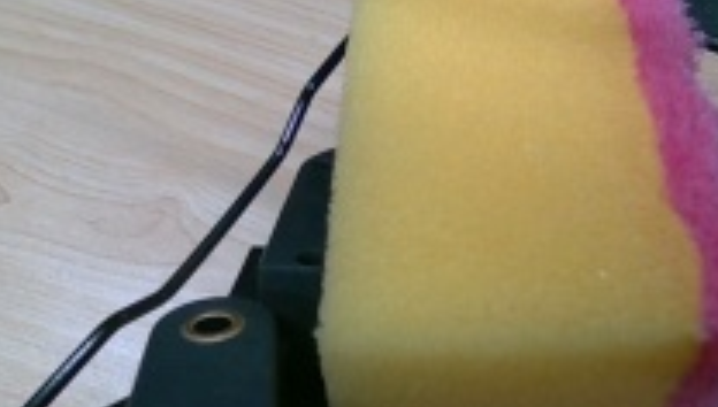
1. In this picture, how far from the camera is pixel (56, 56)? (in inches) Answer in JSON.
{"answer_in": 11.1}
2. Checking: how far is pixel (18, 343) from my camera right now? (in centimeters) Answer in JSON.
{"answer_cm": 20.7}
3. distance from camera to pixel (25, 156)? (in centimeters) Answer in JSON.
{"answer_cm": 25.1}
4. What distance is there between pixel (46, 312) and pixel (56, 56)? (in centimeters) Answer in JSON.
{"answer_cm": 11.1}
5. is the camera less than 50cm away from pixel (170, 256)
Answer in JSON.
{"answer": true}
